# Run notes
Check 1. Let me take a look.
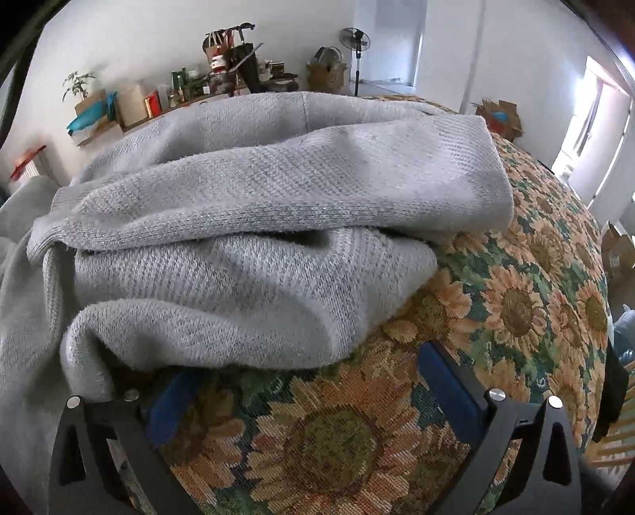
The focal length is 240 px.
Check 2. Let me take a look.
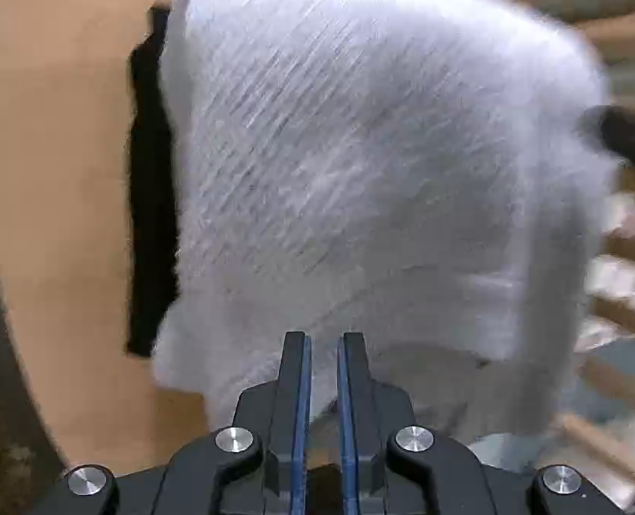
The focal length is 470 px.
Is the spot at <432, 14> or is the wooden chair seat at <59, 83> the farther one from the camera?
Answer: the wooden chair seat at <59, 83>
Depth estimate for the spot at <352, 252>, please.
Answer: 0.4 feet
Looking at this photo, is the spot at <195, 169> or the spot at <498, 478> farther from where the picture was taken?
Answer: the spot at <195, 169>
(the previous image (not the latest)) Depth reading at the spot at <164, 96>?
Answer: 4.2 feet
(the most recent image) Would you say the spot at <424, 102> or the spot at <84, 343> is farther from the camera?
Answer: the spot at <84, 343>
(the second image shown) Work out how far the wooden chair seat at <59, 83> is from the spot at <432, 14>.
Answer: 0.6 feet
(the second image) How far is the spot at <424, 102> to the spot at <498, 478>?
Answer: 0.3 feet
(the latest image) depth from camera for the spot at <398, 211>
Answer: 0.4 feet
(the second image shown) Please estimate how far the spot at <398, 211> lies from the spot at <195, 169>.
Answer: 0.2 feet
